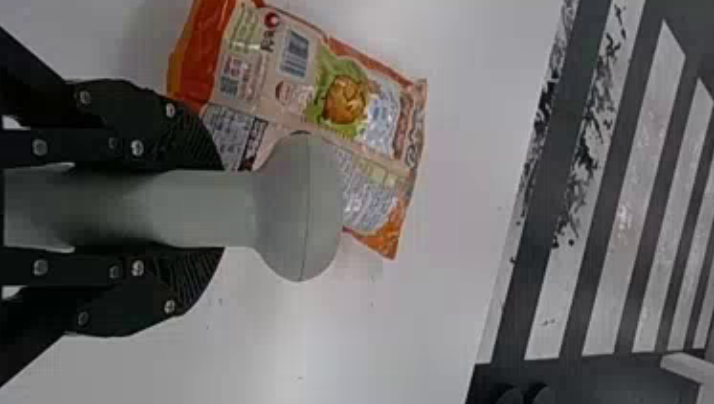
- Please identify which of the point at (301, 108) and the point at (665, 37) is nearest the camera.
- the point at (301, 108)
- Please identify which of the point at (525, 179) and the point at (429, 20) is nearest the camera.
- the point at (429, 20)
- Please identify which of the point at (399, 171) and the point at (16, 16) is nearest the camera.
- the point at (16, 16)
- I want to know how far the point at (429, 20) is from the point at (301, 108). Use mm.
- 227 mm
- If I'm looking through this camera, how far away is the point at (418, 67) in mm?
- 432 mm
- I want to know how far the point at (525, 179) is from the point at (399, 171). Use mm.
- 1792 mm
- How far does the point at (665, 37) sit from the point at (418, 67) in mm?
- 3219 mm
